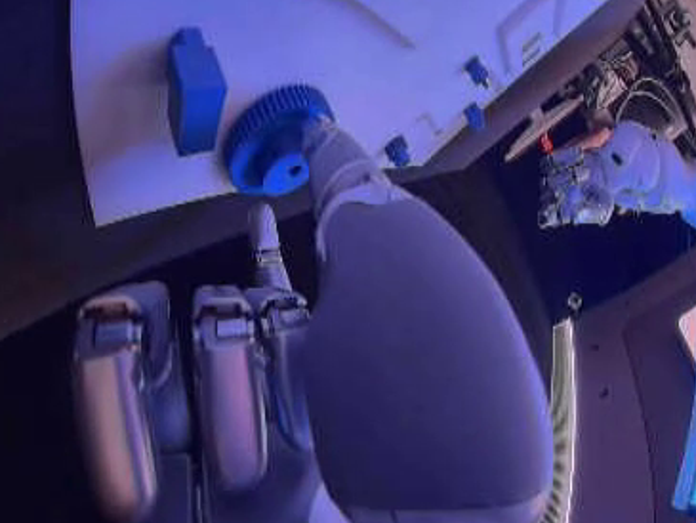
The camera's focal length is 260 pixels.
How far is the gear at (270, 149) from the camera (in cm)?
11.3
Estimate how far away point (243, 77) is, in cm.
8.6
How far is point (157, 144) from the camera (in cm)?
8.5
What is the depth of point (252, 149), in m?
0.110
